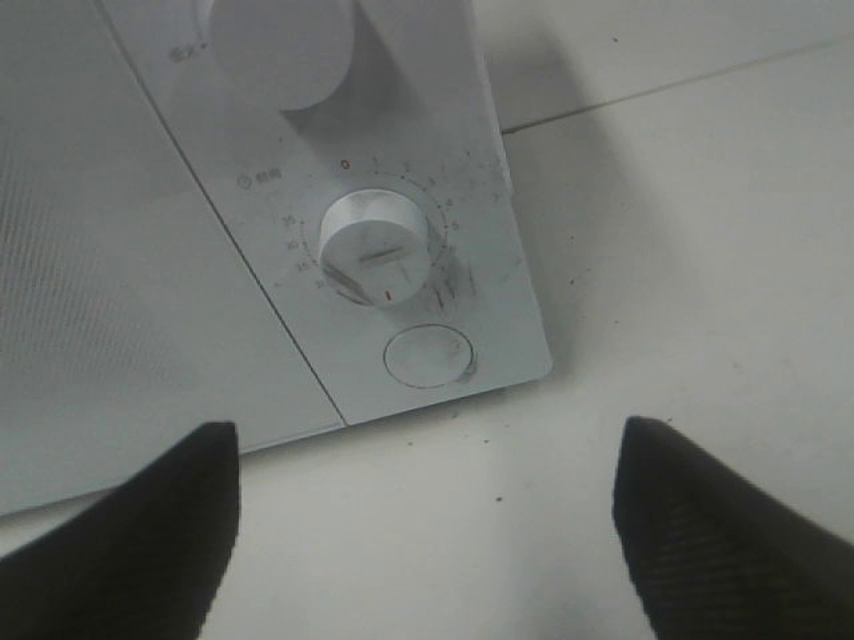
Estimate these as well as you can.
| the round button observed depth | 27 cm |
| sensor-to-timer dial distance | 21 cm |
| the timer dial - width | 3 cm |
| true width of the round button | 4 cm |
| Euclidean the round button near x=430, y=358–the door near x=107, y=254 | 12 cm |
